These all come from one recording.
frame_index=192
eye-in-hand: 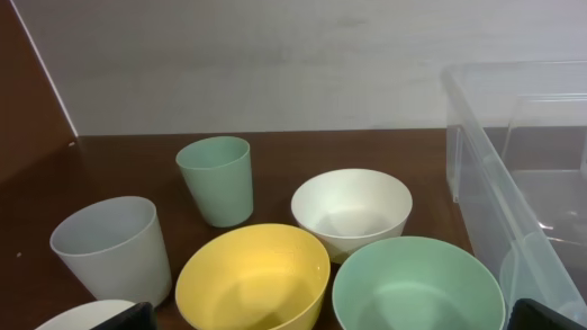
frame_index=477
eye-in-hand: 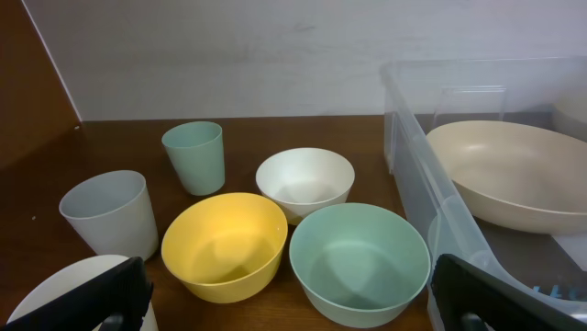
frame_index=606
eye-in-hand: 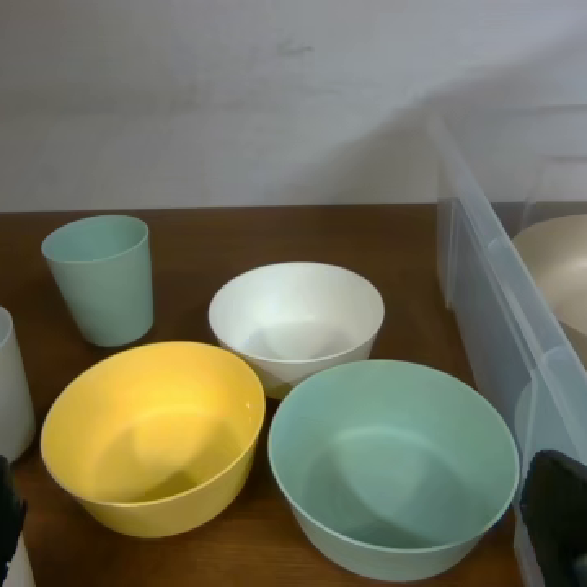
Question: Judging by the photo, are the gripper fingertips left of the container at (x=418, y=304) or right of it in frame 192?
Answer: Left

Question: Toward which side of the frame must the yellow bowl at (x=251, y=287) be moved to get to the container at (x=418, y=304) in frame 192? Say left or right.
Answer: Right

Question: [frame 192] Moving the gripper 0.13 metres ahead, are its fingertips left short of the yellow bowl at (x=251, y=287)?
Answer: Yes

